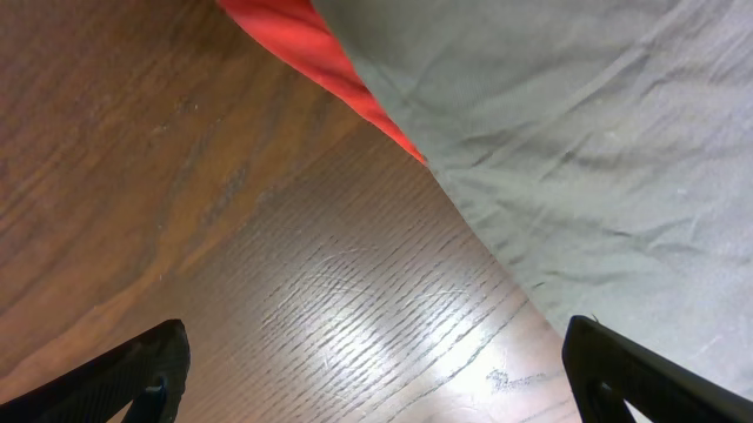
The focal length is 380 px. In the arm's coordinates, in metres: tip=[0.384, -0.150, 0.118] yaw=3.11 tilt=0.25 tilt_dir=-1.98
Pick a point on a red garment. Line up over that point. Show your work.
Red garment: at (284, 22)
Going straight down, the gripper lands at: (353, 228)
Error right in the picture ~ -0.033 m
Error up in the picture ~ 0.106 m
Picture right, in the arm's axes = (cos(yaw), sin(yaw)) = (cos(3.11), sin(3.11)) = (-1.000, 0.032)
Picture up, in the arm's axes = (-sin(yaw), cos(yaw)) = (-0.032, -1.000)
Move = error right * picture right + error up * picture up = -0.033 * (-1.000, 0.032) + 0.106 * (-0.032, -1.000) = (0.030, -0.107) m
New position = tip + move = (0.384, -0.150) + (0.030, -0.107) = (0.414, -0.257) m
Distance to move = sqrt(0.030**2 + (-0.107)**2) = 0.111 m
Lined up already (within 0.02 m)? 0.111 >= 0.02, so no
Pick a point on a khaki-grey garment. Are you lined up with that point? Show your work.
Khaki-grey garment: at (568, 103)
Going straight down, the gripper lands at: (353, 228)
Error right in the picture ~ 0.109 m
Error up in the picture ~ 0.068 m
Picture right, in the arm's axes = (cos(yaw), sin(yaw)) = (cos(3.11), sin(3.11)) = (-1.000, 0.032)
Picture up, in the arm's axes = (-sin(yaw), cos(yaw)) = (-0.032, -1.000)
Move = error right * picture right + error up * picture up = 0.109 * (-1.000, 0.032) + 0.068 * (-0.032, -1.000) = (-0.111, -0.065) m
New position = tip + move = (0.384, -0.150) + (-0.111, -0.065) = (0.273, -0.215) m
Distance to move = sqrt((-0.111)**2 + (-0.065)**2) = 0.129 m
Lined up (within 0.02 m)? 0.129 >= 0.02, so no
